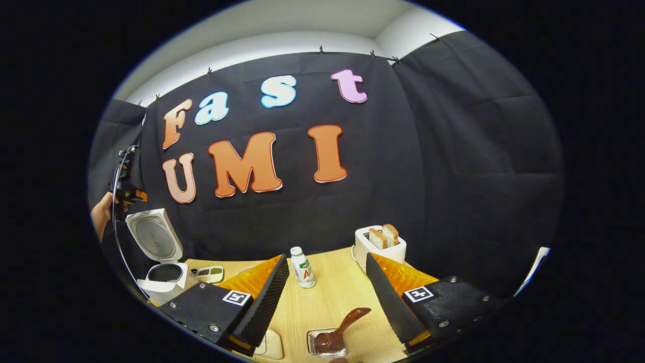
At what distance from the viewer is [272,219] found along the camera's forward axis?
73.8 cm

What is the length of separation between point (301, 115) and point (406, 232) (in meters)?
0.942

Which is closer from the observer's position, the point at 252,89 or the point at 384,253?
the point at 384,253

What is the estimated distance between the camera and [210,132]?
24.94 inches

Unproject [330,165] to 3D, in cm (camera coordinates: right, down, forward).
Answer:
(3.3, -10.8, 75.6)

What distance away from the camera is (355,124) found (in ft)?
2.499

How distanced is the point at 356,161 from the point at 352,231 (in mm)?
416

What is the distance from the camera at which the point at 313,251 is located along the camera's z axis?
790 millimetres

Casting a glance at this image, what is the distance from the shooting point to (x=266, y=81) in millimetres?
662

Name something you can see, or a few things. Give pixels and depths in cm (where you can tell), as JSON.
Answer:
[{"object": "brown wooden spoon", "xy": [347, 320]}, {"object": "clear holder", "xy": [341, 351]}, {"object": "wooden table", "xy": [332, 297], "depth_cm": 39.3}, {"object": "small white bottle", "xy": [302, 266], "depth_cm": 44.2}, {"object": "small compartment tray", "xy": [209, 273], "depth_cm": 50.7}, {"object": "white toaster", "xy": [379, 247], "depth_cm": 43.7}]

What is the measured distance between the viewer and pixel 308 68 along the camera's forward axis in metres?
0.688

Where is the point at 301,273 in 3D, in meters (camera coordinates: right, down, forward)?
(-0.071, 0.319, 0.442)

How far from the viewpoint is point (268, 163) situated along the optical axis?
2.325 feet

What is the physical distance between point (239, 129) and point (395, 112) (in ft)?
2.806

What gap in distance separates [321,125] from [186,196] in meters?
0.842

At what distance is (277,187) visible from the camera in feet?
2.390
